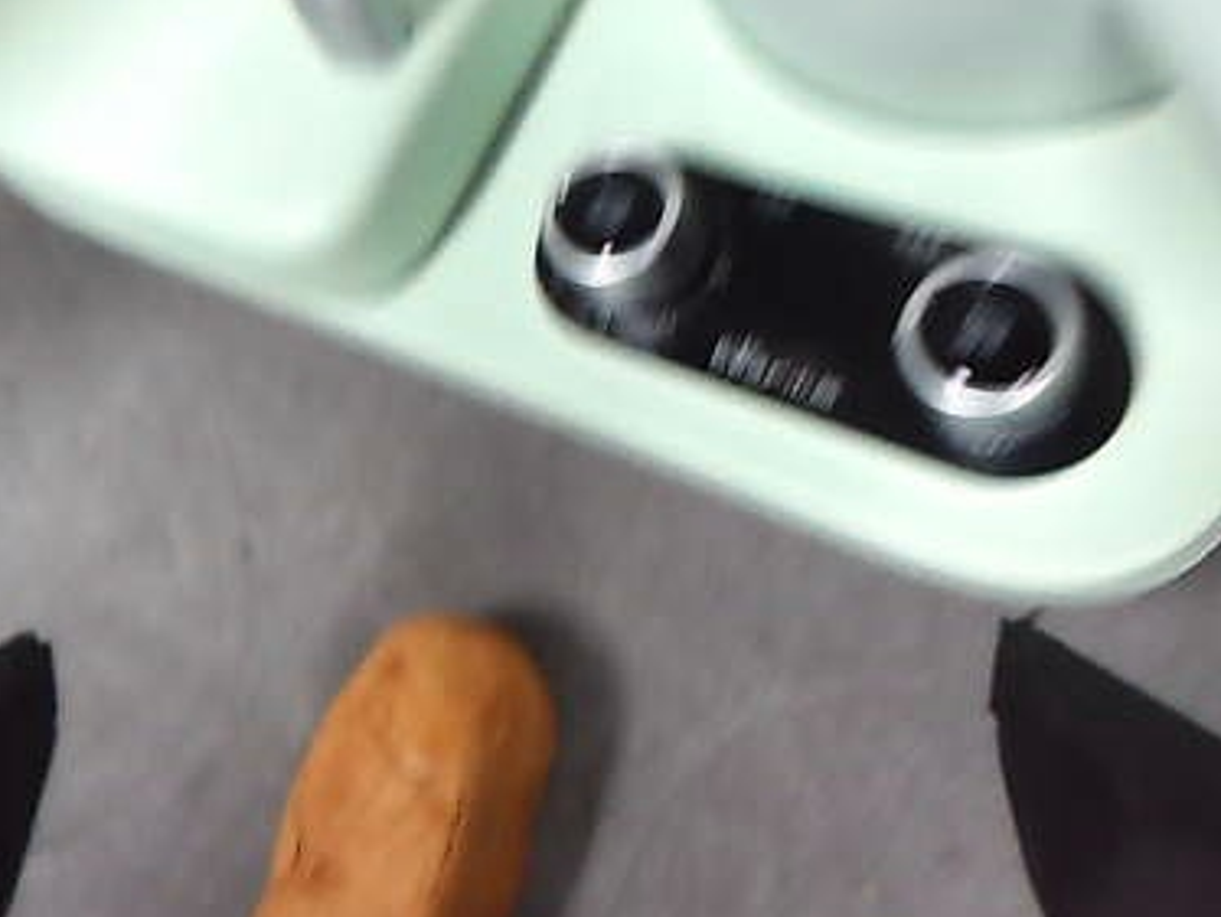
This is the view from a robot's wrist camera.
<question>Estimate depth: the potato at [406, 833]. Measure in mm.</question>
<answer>316 millimetres.</answer>
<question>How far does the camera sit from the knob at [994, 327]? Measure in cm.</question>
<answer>28.4 centimetres.</answer>
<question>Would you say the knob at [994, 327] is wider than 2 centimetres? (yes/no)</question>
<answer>Yes.</answer>
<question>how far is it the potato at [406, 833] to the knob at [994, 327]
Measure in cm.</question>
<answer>16.2 centimetres.</answer>
